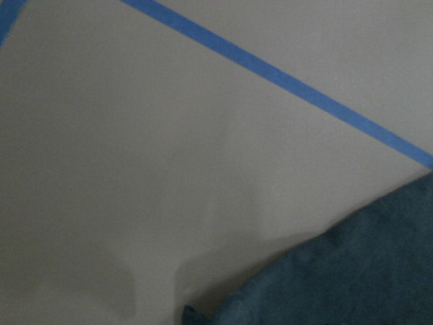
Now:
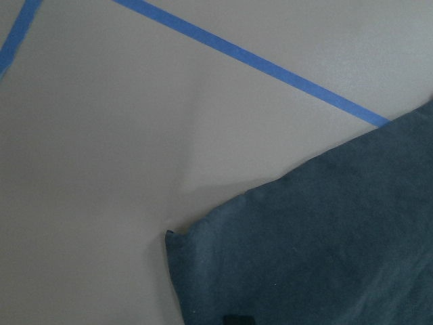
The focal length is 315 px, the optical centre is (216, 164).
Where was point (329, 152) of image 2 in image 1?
[382, 201]
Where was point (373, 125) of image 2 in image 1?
[427, 168]
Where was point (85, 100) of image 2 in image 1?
[82, 129]
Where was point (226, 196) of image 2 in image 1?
[261, 257]
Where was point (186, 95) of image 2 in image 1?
[213, 127]
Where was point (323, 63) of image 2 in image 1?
[373, 92]
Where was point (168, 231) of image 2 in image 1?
[186, 307]
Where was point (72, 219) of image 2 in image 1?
[57, 293]
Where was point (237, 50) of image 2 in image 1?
[276, 73]
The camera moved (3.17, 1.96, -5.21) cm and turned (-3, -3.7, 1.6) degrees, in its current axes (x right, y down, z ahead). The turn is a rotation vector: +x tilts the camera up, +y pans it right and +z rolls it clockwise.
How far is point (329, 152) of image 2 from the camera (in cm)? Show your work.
Match in image 1: (382, 201)
Lens distortion: small
Without the rotation = (382, 201) rotated by (3, 3.7, -1.6) degrees = (409, 180)
Shift in x = 409 - 329 = 80 px
Pixels from centre = 409 - 216 = 193 px
Depth = (focal length * move right - pixels from centre * move ahead) / shift = (315 * 3.17 - 193 * (-5.21)) / 80 = (998.55 - (-1005.53)) / 80 = 2004.08 / 80 = 25.1 cm
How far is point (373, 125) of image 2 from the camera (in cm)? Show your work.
Match in image 1: (427, 168)
Lens distortion: small
Without the rotation = (427, 168) rotated by (3, 3.7, -1.6) degrees = (458, 145)
Shift in x = 458 - 373 = 85 px
Pixels from centre = 458 - 216 = 242 px
Depth = (focal length * move right - pixels from centre * move ahead) / shift = (315 * 3.17 - 242 * (-5.21)) / 85 = (998.55 - (-1260.82)) / 85 = 2259.37 / 85 = 26.6 cm
